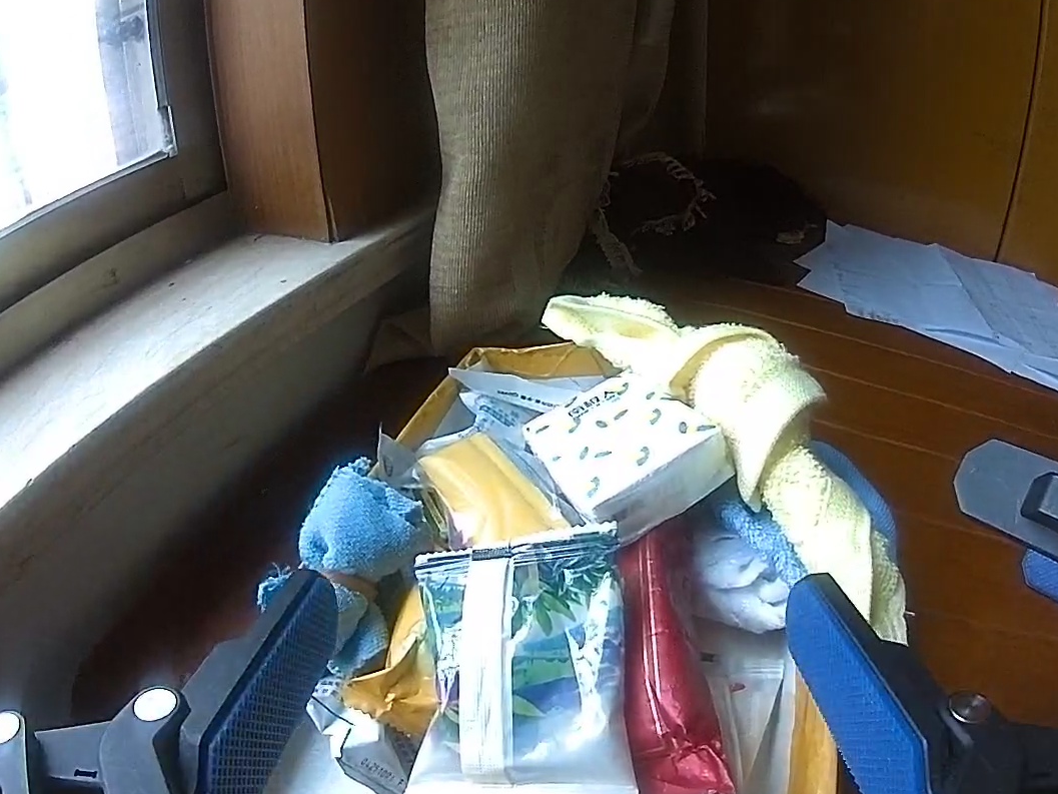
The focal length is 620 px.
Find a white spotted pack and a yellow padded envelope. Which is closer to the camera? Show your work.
White spotted pack: at (632, 461), depth ≈ 20.5 cm
Yellow padded envelope: at (490, 495), depth ≈ 22.6 cm
Comparison: 20.5 < 22.6
Answer: white spotted pack
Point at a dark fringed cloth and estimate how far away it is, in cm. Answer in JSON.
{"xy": [712, 210], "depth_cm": 54.7}
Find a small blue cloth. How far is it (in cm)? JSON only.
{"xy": [361, 531], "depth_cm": 19.9}
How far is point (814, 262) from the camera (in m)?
0.571
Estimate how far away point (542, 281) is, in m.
0.396
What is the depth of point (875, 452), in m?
0.339
